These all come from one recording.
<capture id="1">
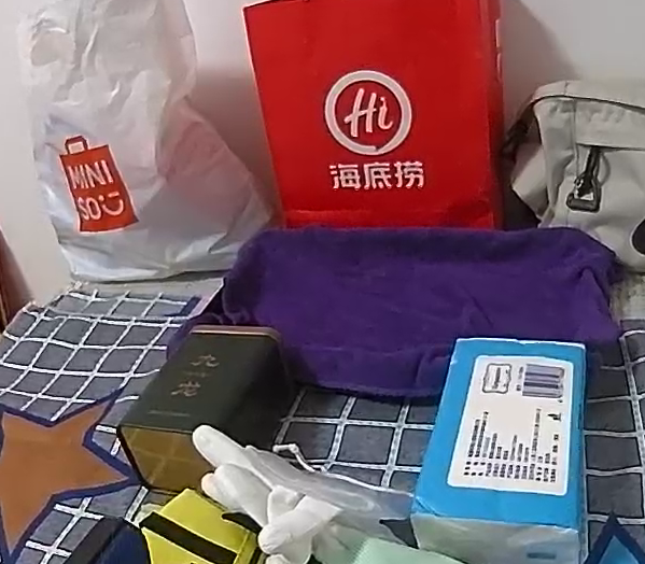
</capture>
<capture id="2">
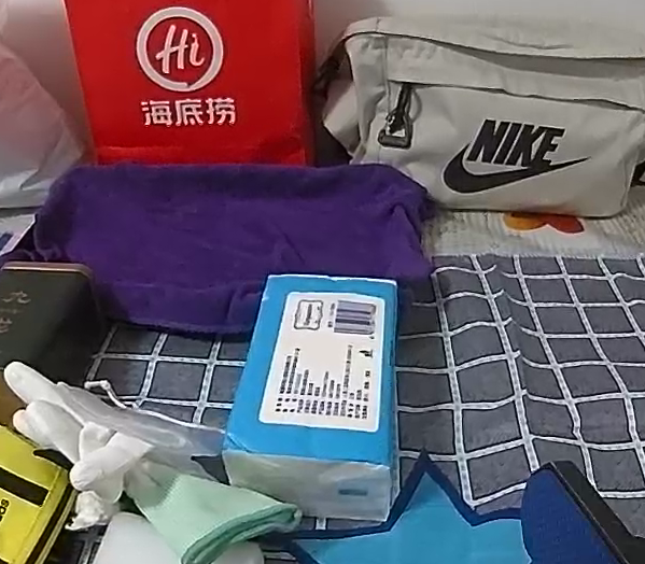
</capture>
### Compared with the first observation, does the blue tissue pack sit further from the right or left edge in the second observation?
Right.

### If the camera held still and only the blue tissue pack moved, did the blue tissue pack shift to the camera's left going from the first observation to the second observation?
Yes.

